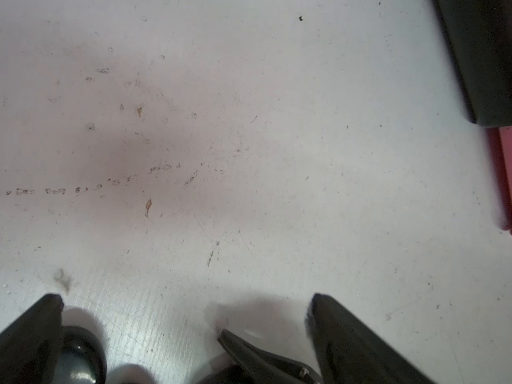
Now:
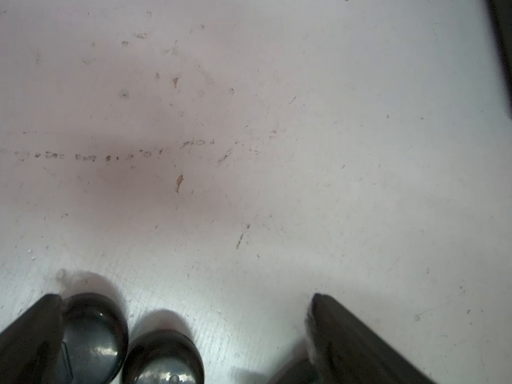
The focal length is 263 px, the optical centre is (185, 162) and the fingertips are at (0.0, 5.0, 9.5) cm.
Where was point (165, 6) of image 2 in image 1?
[125, 40]
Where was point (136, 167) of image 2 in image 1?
[106, 196]
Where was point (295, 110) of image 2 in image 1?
[257, 128]
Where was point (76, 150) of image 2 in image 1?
[46, 184]
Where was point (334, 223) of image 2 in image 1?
[301, 233]
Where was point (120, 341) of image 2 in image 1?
[97, 369]
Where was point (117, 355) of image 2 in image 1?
out of view
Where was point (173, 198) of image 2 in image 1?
[143, 222]
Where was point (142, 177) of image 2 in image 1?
[111, 205]
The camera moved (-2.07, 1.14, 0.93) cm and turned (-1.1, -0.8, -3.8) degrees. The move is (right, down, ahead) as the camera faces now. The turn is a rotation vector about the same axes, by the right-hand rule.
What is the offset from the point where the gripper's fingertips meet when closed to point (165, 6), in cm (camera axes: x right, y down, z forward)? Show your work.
In image 1: (125, 40)
Lens distortion: small
Corrected for the turn = (125, 40) rotated by (1.1, 0.8, 3.8) degrees = (137, 31)
Disparity in x = 137 - 165 = -28 px
Pixels from centre = 137 - 185 = -48 px
Depth = (focal length * move right - pixels from centre * move ahead) / disparity = (263 * (-2.07) - (-48) * 0.93) / (-28) = (-544.41 - (-44.64)) / (-28) = -499.77 / (-28) = 17.8 cm
Right of the camera: about -1.4 cm
Down from the camera: about -9.9 cm
Offset = (right, down, depth) - fingertips = (-1.4, -9.9, 17.8) - (0.0, 5.0, 9.5) = (-1.4, -14.9, 8.3) cm
Between the fingers? no
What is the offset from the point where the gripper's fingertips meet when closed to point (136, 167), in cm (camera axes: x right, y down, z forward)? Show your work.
In image 1: (106, 196)
Lens distortion: small
Corrected for the turn = (106, 196) rotated by (1.1, 0.8, 3.8) degrees = (108, 186)
Disparity in x = 108 - 136 = -28 px
Pixels from centre = 108 - 185 = -77 px
Depth = (focal length * move right - pixels from centre * move ahead) / disparity = (263 * (-2.07) - (-77) * 0.93) / (-28) = (-544.41 - (-71.61)) / (-28) = -472.8 / (-28) = 16.9 cm
Right of the camera = (x - centre x) * depth / focal length = (136 - 185) * 16.9 / 263 = -3.1 cm
Down from the camera = (y - centre y) * depth / focal length = (167 - 162) * 16.9 / 263 = 0.3 cm
Offset = (right, down, depth) - fingertips = (-3.1, 0.3, 16.9) - (0.0, 5.0, 9.5) = (-3.1, -4.7, 7.4) cm
Between the fingers? no
